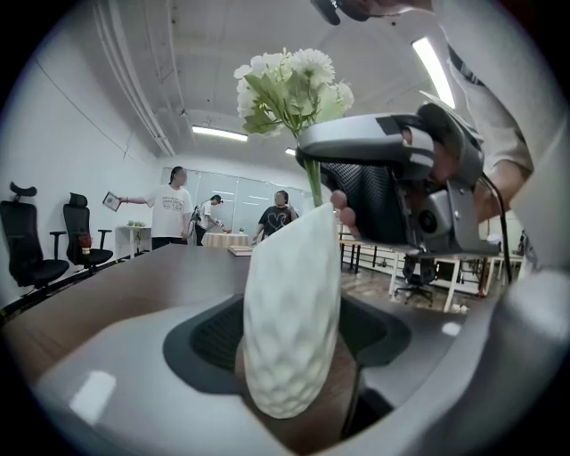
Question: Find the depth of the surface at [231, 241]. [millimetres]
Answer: 2526 millimetres

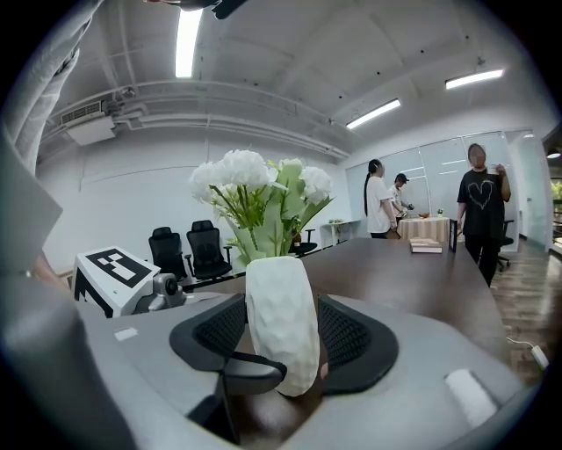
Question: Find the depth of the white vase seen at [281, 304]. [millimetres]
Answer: 94 millimetres

